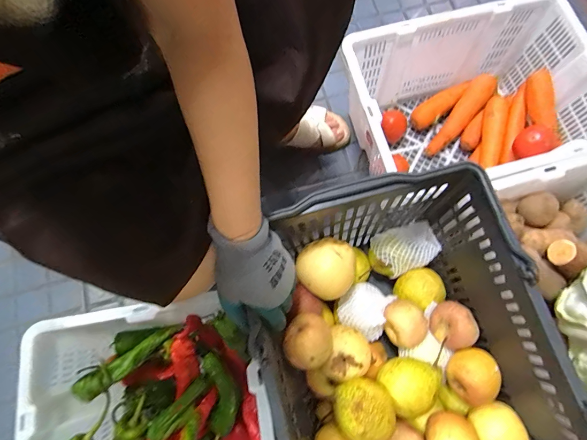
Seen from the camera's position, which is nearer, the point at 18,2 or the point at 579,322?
the point at 18,2

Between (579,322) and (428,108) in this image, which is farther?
(428,108)

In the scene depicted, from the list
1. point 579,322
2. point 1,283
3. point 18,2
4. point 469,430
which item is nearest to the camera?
point 18,2

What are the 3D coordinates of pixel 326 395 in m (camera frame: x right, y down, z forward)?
(0.052, 0.269, 0.498)

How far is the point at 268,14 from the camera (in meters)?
0.30

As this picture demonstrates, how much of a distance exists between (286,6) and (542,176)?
41.8 cm

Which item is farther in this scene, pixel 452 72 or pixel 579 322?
pixel 452 72

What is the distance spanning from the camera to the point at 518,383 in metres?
0.47

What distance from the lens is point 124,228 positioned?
352 millimetres

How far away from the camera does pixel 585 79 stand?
0.51 m

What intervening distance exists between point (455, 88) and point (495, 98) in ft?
0.32

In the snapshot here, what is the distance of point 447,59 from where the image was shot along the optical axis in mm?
616

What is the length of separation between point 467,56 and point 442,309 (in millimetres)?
488

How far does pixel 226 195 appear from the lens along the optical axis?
0.32 m

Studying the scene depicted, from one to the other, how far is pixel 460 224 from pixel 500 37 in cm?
41.0

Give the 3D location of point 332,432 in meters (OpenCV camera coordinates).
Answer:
(0.053, 0.283, 0.431)

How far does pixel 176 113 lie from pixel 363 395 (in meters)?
0.40

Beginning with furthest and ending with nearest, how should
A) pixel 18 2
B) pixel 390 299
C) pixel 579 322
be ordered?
pixel 390 299 → pixel 579 322 → pixel 18 2

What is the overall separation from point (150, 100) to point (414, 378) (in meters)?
0.46

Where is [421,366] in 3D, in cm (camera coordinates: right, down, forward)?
(17.8, 20.3, 44.1)

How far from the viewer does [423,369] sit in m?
0.44

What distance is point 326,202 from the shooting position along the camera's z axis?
15.47 inches

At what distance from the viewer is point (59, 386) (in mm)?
455
